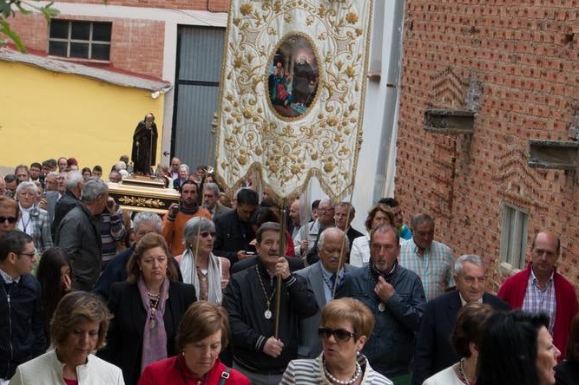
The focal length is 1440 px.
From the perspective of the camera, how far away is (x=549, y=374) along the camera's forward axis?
550cm

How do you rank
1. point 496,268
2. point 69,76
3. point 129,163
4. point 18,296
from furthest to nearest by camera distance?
point 69,76 > point 129,163 > point 496,268 > point 18,296

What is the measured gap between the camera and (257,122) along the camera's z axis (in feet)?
41.0

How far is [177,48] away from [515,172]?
3571 centimetres

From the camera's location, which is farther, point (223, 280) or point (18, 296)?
point (223, 280)

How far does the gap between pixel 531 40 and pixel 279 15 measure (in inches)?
95.2

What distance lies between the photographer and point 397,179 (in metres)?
18.7

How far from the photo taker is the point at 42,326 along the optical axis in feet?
30.3

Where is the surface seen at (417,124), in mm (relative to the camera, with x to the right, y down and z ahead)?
(1584, -846, 17899)

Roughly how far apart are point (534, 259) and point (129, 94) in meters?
36.1

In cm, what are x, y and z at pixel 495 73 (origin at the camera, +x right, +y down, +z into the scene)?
(206, -120, 1445)

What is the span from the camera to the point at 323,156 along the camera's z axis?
12474 mm

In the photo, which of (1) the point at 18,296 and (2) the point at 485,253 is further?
(2) the point at 485,253

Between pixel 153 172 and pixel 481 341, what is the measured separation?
1151 inches

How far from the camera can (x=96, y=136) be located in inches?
1748

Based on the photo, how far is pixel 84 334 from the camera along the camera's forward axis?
6766 millimetres

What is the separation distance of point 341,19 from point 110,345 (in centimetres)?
484

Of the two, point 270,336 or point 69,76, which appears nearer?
point 270,336

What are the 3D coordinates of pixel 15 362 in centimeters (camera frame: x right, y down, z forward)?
(-172, 107, 908)

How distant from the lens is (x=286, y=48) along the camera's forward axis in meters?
12.6

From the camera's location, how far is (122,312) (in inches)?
351

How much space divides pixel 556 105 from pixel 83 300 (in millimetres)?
6622

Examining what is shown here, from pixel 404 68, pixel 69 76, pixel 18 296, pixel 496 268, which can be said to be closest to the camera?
pixel 18 296
